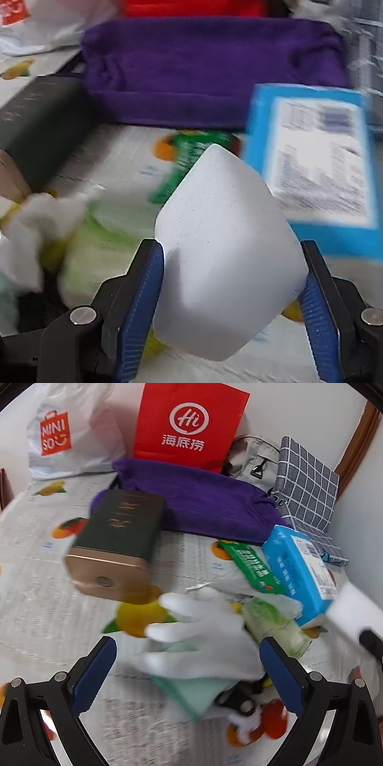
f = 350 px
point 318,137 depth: 0.224m.
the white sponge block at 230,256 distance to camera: 0.094m.
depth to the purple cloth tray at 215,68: 0.411m.
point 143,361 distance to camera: 0.199m.
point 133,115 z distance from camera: 0.348m.
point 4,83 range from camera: 0.498m.
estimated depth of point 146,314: 0.091m.
